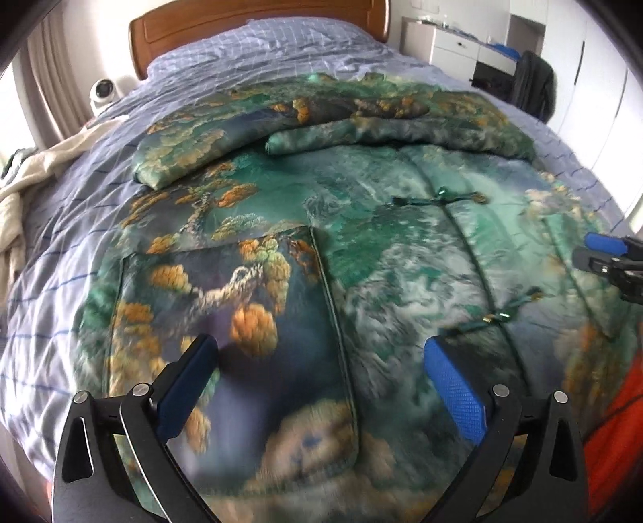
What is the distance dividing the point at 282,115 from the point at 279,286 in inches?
6.52

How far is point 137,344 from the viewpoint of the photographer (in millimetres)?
104

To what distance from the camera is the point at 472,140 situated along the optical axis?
20.8 cm

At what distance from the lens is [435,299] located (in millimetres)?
122

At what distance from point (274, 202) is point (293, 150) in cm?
7.0

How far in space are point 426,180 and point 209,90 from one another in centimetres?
53.3

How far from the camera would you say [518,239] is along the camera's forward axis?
0.141 m

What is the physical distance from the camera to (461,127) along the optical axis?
21.2cm

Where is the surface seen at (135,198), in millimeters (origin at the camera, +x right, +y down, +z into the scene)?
(-178, -66, 185)

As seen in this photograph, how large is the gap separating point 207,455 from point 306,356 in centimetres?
6.7

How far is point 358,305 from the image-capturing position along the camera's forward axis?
0.397 feet

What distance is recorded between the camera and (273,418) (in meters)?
0.089

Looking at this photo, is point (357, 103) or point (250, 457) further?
point (357, 103)

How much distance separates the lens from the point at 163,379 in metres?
0.069

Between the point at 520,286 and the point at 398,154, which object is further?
the point at 398,154

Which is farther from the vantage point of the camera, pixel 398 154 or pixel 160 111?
pixel 160 111

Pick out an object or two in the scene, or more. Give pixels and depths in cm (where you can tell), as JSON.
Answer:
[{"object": "dark blue patch pocket", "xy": [225, 322], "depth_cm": 11.3}, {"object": "cream knitted blanket", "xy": [10, 213]}]

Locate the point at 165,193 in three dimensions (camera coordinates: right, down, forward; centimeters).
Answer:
(-13.2, -6.2, 17.7)
